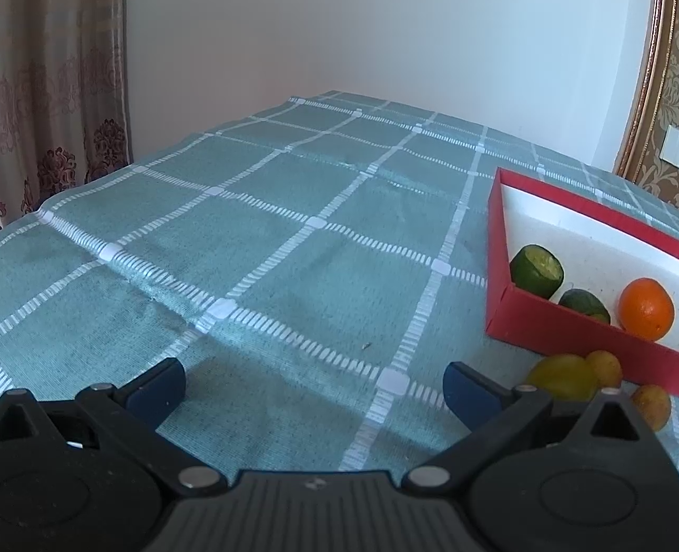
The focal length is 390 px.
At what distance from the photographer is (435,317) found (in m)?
0.211

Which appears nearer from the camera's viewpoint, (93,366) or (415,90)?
(93,366)

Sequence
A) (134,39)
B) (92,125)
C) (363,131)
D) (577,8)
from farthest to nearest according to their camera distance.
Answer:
(92,125) → (134,39) → (577,8) → (363,131)

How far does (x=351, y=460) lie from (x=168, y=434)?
71 mm

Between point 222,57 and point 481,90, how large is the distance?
1.965 feet

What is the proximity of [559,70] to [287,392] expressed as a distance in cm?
92.2

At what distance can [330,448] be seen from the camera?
0.139 m

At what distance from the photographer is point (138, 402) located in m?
0.100

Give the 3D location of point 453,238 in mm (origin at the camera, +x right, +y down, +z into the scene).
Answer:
(85, -28, 283)

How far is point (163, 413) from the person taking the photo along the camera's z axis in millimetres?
119

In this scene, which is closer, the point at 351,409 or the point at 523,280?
the point at 351,409

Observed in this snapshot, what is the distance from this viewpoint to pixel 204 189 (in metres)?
0.296

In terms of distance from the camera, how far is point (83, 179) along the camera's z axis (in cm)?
78.6

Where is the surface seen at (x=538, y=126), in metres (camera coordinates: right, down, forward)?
(0.474, -0.348, 0.791)

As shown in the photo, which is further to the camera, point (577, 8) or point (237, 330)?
point (577, 8)

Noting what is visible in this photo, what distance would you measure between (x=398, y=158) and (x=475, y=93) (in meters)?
0.530

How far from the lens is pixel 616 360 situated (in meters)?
0.159

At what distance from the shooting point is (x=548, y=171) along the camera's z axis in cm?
48.1

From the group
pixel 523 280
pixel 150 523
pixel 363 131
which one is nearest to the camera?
pixel 150 523

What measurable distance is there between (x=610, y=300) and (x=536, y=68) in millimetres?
722

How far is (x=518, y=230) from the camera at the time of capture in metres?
0.300

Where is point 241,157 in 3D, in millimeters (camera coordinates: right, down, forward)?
(-92, -112, 352)

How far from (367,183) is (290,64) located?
0.616 metres
